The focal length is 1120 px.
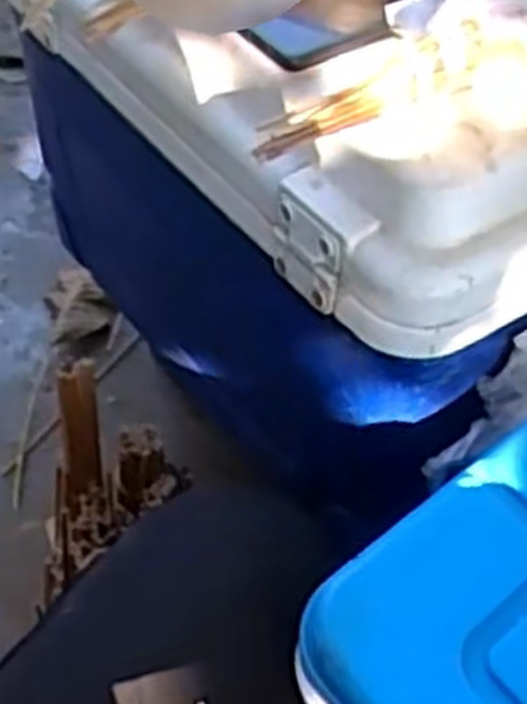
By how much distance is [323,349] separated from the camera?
2.185ft

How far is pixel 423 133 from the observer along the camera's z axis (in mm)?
604

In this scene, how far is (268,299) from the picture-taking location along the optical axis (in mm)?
699

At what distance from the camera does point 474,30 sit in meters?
0.57

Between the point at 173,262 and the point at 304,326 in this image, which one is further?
the point at 173,262

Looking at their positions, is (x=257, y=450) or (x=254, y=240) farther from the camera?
(x=257, y=450)

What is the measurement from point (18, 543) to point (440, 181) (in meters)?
0.67

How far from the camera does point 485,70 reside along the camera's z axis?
57.3 centimetres

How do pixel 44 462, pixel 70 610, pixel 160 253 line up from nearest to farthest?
pixel 70 610
pixel 160 253
pixel 44 462

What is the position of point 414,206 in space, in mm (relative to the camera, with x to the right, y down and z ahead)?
(79, -76, 577)

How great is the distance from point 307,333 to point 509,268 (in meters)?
0.14

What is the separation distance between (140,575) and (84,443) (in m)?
0.18

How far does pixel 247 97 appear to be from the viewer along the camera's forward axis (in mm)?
657

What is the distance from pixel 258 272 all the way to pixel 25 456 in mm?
520

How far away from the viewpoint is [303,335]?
68.1cm

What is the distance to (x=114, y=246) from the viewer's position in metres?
0.91

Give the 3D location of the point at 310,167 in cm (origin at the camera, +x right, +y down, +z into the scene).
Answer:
(2.6, -10.3, 62.1)

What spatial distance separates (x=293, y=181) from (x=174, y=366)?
31.7 cm

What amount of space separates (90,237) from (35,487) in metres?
0.30

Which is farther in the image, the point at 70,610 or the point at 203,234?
the point at 203,234

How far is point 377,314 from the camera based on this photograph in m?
0.60

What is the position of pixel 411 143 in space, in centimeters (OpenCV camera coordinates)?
(8.2, -11.5, 61.0)

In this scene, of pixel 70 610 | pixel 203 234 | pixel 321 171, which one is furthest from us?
pixel 203 234
